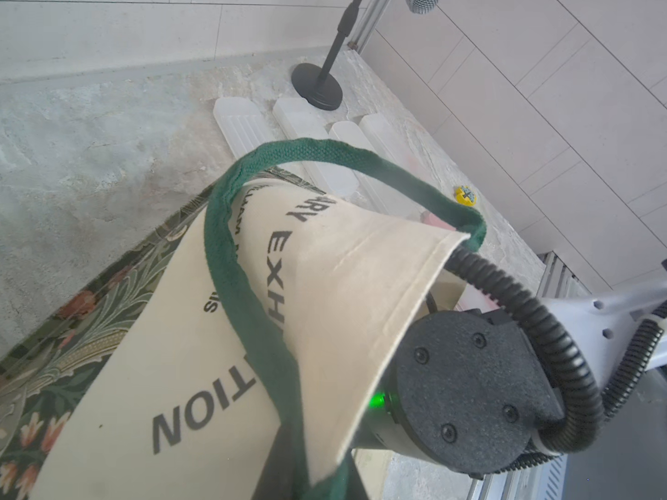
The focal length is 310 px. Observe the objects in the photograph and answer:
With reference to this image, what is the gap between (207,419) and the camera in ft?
0.337

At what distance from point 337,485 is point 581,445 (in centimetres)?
10.3

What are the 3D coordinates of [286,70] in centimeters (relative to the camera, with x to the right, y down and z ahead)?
(-9.8, -33.7, 61.9)

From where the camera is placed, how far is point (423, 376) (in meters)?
0.122

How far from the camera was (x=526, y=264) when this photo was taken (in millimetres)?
718

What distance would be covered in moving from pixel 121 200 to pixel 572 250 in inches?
36.80

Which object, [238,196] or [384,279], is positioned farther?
[238,196]

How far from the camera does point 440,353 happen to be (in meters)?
0.127

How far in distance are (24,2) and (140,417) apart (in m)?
0.462

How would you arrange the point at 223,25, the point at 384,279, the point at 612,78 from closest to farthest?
1. the point at 384,279
2. the point at 223,25
3. the point at 612,78

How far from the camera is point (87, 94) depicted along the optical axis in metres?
0.378

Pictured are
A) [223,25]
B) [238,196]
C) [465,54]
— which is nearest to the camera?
[238,196]

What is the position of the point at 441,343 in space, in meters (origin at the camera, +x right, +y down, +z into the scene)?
(0.043, 0.036, 0.128)

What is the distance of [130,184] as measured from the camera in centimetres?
35.3

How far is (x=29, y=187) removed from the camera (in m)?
0.297

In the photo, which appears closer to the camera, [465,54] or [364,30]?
[465,54]

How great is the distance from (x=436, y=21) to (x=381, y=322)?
86.4cm

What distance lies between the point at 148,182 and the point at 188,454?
1.148 feet

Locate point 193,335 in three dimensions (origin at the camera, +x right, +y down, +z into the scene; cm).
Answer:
(-5.8, 3.3, 12.2)

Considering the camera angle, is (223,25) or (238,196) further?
(223,25)

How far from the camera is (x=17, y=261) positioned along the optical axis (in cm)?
26.5

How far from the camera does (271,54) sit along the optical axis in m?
0.617

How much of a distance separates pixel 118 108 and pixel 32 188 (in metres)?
0.151
